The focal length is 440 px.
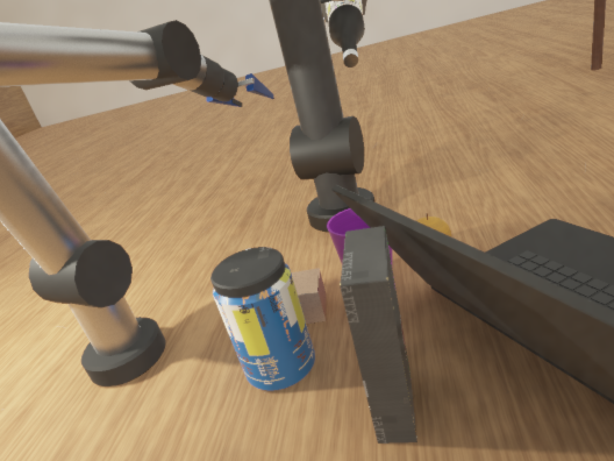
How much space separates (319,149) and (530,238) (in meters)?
0.358

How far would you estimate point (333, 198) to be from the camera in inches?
31.94

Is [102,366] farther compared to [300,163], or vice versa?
[300,163]

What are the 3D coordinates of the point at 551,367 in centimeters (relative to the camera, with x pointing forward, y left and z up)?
(44.2, -24.4, -13.7)

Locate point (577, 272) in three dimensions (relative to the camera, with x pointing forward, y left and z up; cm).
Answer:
(54.2, -32.9, -5.2)

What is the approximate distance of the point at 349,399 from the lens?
1.519 feet

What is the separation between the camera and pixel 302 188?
41.94 inches

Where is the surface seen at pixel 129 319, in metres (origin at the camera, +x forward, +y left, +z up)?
(0.580, 0.238, -0.119)

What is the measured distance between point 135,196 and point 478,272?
122.3 cm

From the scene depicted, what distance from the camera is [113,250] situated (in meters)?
0.542

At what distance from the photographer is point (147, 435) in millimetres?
481

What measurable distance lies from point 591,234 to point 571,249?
47 millimetres

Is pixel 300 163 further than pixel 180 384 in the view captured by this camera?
Yes

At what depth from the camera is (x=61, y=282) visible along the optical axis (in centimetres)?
50.8

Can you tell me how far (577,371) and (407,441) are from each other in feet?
0.534

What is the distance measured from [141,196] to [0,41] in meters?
0.922

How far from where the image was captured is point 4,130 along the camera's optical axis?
0.448m

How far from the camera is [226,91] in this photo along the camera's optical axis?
0.785 m

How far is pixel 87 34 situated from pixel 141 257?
1.623ft

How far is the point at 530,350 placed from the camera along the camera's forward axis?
0.463m
